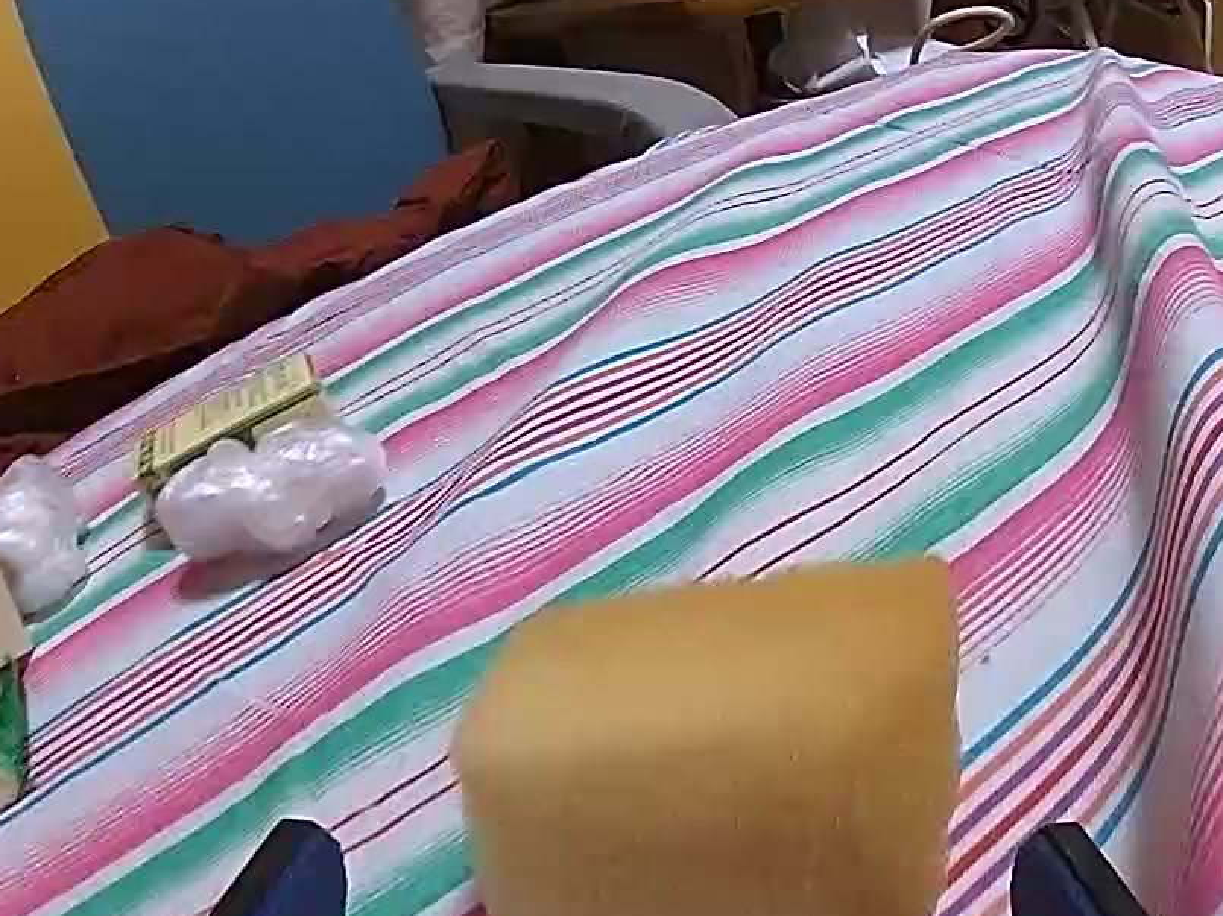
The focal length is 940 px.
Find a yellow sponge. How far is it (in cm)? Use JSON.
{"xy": [717, 773], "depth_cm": 12.0}
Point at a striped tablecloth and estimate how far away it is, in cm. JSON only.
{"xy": [1211, 477], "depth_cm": 17.0}
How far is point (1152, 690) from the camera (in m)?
0.165
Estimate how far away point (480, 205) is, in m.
0.607
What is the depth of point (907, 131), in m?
0.432
